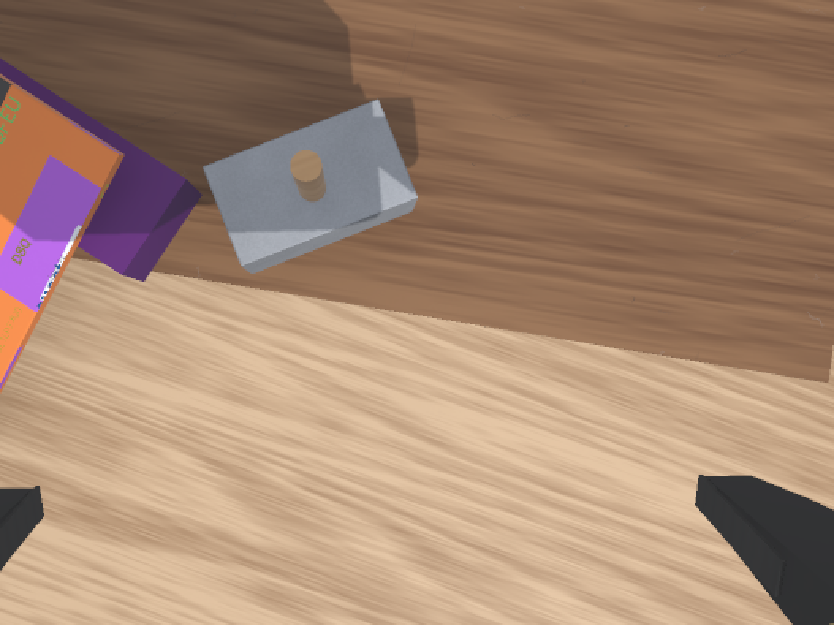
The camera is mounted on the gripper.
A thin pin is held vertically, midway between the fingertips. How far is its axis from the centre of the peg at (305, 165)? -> 7 centimetres.
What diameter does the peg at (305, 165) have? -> 1 centimetre.
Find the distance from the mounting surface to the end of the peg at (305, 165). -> 3 centimetres.
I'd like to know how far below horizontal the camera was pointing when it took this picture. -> 84°.
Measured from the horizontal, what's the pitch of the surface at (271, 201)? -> 0°.
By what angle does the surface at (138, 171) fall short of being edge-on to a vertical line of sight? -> 90°.
